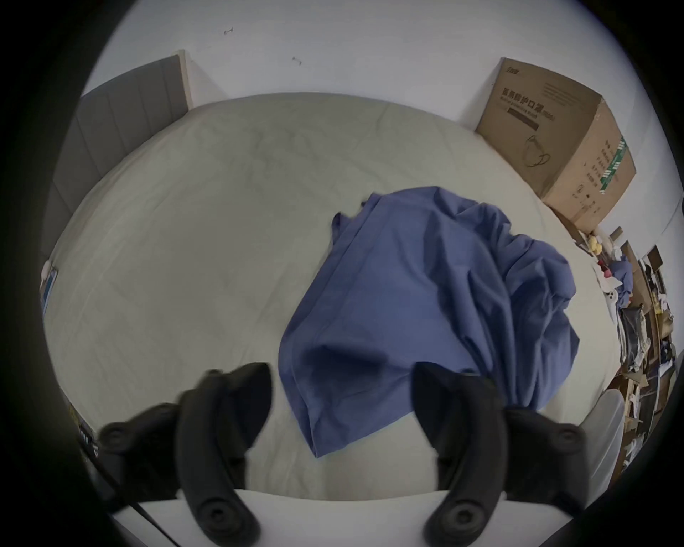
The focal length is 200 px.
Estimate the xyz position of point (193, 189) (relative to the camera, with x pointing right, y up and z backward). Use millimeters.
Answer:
(-228, 130, -237)

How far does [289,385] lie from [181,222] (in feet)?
0.775

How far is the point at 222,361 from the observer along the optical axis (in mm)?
132

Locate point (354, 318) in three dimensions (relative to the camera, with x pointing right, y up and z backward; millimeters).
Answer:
(10, -36, -159)

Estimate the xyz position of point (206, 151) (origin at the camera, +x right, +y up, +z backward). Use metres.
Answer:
(-0.277, 0.250, -0.301)

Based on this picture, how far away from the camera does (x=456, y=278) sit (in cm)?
18.2

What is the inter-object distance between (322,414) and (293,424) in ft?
0.076

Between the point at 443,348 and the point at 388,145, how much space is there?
38.7 centimetres

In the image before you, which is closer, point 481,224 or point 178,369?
point 178,369

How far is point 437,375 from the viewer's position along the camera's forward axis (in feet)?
0.259

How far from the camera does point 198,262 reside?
0.175 metres

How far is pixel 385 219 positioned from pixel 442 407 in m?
0.197

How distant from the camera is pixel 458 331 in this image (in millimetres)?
168

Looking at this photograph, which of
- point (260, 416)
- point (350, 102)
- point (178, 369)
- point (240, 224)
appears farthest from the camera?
point (350, 102)

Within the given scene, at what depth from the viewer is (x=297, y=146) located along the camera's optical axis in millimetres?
316

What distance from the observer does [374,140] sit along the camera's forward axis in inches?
14.34

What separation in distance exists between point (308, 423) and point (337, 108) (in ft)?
2.419

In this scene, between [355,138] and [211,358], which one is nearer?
[211,358]

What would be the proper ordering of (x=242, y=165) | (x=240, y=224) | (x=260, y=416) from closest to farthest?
1. (x=260, y=416)
2. (x=240, y=224)
3. (x=242, y=165)

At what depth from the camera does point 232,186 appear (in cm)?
24.2

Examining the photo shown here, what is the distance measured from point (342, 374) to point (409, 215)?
0.191 metres

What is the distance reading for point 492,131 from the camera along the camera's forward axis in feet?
2.016

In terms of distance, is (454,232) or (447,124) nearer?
(454,232)
